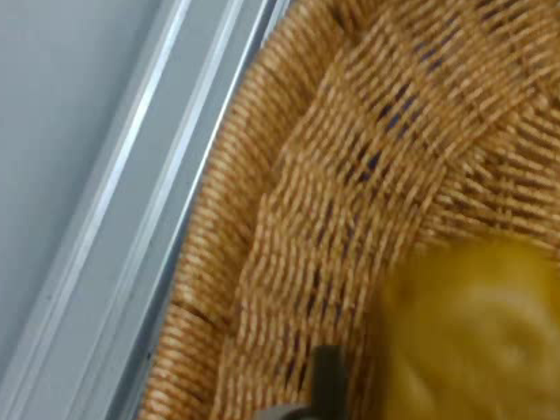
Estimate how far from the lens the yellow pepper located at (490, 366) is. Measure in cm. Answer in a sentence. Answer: From the viewpoint of this photo, the yellow pepper located at (490, 366) is 18.1 cm away.
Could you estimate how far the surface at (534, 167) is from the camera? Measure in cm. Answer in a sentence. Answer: The image puts the surface at (534, 167) at a depth of 26.0 cm.
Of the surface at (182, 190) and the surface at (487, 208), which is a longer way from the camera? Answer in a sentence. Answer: Of the pair the surface at (182, 190) and the surface at (487, 208), the one farther out is the surface at (182, 190).
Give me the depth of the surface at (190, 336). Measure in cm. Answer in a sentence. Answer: The range from the camera to the surface at (190, 336) is 23.4 cm.
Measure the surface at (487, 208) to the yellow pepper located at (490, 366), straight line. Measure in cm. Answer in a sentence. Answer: The yellow pepper located at (490, 366) lies at a distance from the surface at (487, 208) of about 8.9 cm.
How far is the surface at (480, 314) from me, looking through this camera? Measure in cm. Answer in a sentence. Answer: The distance from the camera to the surface at (480, 314) comes out to 18.5 cm.
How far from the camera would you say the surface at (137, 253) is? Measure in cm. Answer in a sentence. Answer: The image puts the surface at (137, 253) at a depth of 30.4 cm.
